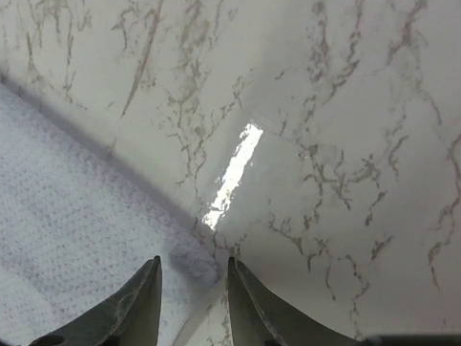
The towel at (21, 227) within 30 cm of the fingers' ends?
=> yes
